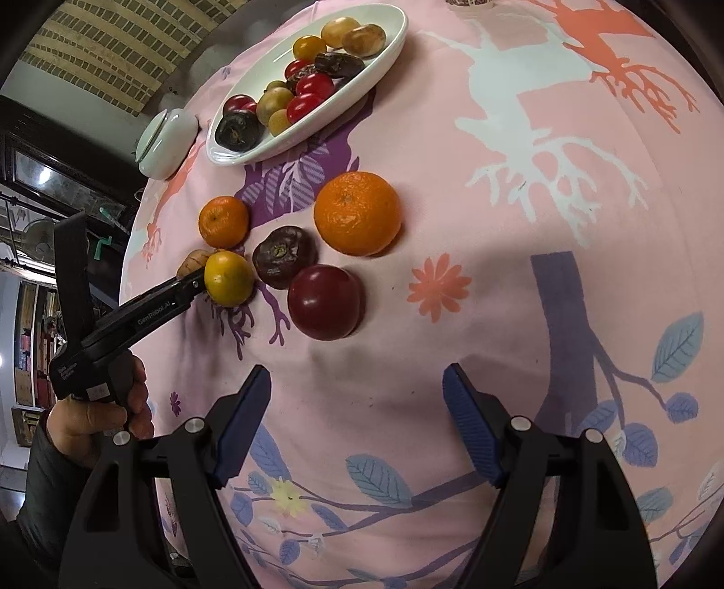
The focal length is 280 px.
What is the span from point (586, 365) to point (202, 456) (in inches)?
6.04

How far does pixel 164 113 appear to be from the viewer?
30.5cm

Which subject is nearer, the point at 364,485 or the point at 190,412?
the point at 364,485

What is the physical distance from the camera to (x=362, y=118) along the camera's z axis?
18.2cm

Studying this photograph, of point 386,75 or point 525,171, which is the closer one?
point 525,171

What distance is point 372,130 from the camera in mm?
175

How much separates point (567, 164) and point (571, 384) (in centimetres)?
11.3

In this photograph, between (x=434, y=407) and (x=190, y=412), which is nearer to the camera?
(x=434, y=407)

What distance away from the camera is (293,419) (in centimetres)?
16.4

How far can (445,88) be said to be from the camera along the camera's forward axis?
152 millimetres

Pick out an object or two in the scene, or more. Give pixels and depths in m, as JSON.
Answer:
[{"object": "dark red fruit", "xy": [326, 301], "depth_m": 0.135}]

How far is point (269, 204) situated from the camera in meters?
0.212

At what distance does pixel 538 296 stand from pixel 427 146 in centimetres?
11.0

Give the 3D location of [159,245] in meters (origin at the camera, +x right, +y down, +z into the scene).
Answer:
(-0.293, -0.075, 0.328)

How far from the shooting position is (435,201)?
5.69 inches

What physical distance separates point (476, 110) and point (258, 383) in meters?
0.195

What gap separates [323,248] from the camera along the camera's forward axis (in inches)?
6.92

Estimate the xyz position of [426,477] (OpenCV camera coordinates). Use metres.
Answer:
(0.035, 0.093, 0.119)
